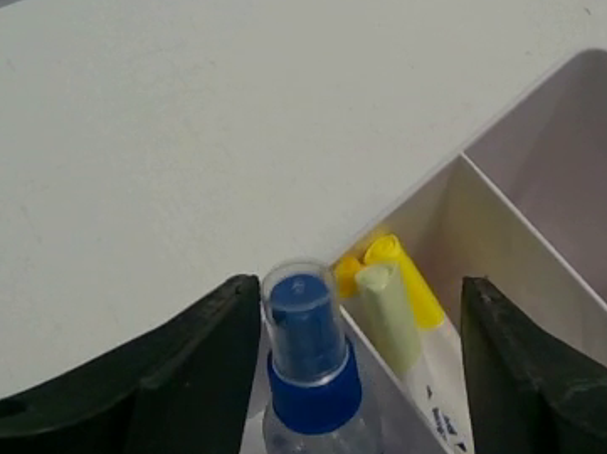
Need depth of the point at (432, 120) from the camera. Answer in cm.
33.5 centimeters.
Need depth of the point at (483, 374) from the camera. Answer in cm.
10.8 centimeters.
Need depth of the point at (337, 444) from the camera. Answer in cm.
14.0 centimeters.
